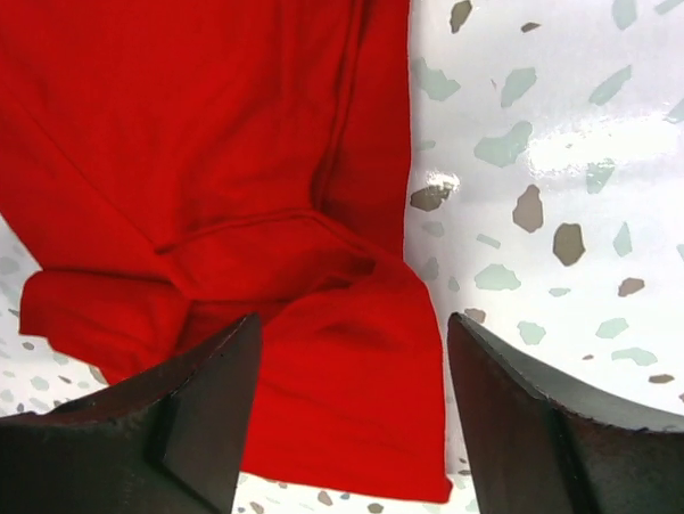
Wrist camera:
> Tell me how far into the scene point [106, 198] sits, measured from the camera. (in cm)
approx. 22.2 centimeters
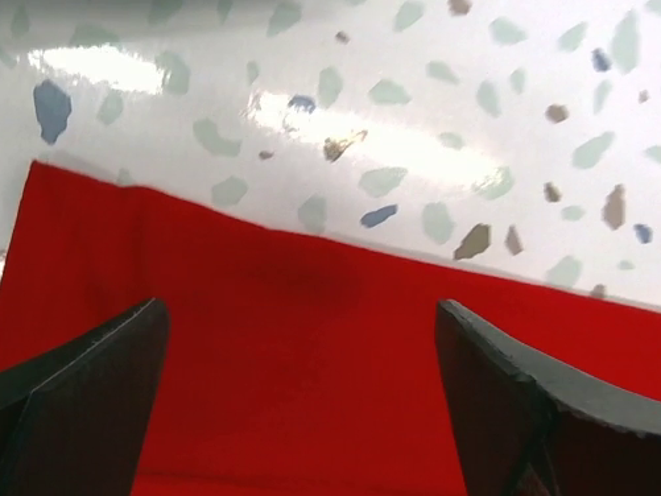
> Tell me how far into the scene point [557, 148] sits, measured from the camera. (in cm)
approx. 22.8 centimeters
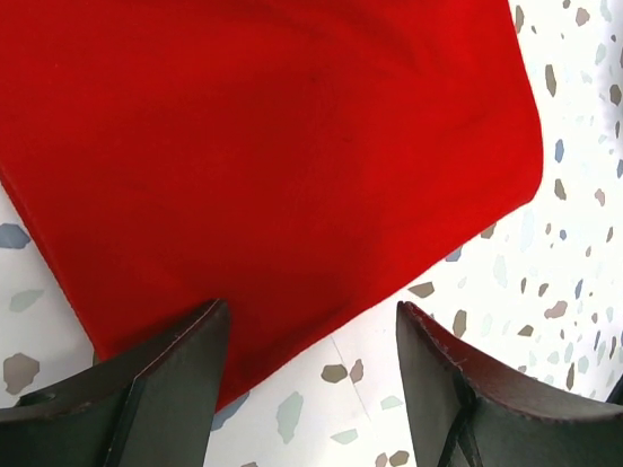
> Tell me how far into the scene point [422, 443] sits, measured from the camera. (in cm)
approx. 10.8 centimeters
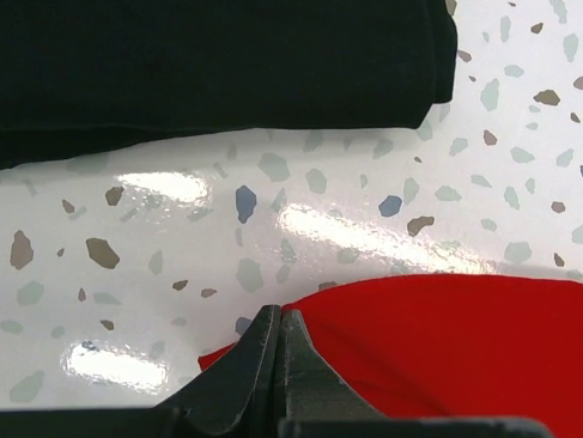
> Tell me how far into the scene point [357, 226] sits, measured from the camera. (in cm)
approx. 28.3 centimeters
